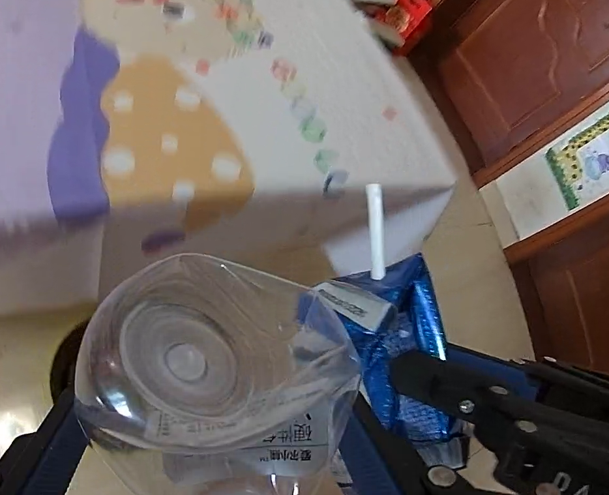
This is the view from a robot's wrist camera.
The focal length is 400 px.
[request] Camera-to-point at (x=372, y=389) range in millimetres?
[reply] 156
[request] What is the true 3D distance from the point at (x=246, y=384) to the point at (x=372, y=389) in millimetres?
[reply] 76
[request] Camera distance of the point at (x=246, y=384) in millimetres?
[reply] 99
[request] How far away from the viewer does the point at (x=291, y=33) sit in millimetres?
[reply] 343
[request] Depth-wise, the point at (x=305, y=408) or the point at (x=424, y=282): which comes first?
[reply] point at (x=305, y=408)
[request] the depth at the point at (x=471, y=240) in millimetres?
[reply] 1644
